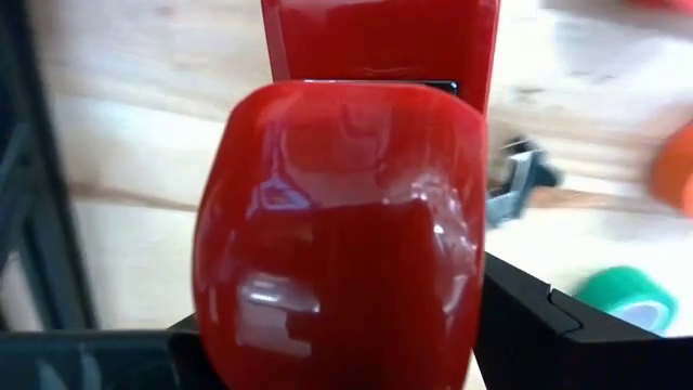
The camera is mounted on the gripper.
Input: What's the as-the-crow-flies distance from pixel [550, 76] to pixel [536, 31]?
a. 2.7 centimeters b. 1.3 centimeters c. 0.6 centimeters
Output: a.
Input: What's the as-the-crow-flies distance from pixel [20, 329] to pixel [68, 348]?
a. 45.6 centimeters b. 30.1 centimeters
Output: b.
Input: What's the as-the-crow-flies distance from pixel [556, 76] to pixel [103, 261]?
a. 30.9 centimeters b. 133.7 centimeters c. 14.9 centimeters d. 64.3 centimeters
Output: a.
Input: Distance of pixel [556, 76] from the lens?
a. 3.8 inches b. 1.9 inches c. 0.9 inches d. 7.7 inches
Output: d.
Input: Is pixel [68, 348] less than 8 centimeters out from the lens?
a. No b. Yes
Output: b.
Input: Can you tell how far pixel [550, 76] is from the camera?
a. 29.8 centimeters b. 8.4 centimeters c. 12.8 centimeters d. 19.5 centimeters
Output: d.
